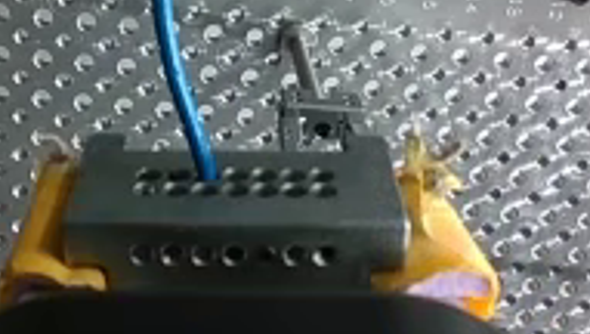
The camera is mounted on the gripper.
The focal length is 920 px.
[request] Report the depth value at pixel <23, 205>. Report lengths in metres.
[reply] 0.464 metres
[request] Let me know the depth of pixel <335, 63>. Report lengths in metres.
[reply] 0.447 metres
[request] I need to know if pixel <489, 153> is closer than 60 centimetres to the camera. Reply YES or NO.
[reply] YES
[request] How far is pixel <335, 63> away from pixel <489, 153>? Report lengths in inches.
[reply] 3.6 inches
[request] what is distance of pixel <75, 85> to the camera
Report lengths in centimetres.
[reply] 44.1 centimetres
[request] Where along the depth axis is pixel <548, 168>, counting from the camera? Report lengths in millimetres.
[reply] 478 millimetres
